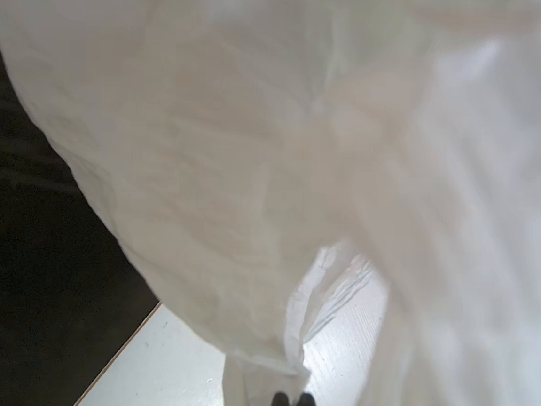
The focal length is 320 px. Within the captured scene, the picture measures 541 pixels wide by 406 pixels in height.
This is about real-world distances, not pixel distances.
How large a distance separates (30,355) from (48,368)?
1.3 centimetres

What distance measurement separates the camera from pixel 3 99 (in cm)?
23.5

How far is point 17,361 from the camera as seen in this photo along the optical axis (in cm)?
20.6

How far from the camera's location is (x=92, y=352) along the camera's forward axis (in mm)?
217

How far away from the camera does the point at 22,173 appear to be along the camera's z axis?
9.12 inches

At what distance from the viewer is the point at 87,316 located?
8.76 inches

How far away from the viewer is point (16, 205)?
227 mm

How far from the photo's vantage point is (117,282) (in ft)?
0.763

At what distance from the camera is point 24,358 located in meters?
0.207

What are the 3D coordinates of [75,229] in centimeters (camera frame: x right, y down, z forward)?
(-13.6, 1.9, 23.4)

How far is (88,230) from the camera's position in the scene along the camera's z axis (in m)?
0.236

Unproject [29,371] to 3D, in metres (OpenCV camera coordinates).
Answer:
(-0.153, 0.101, 0.206)

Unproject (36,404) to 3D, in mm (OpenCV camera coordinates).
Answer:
(-146, 119, 201)
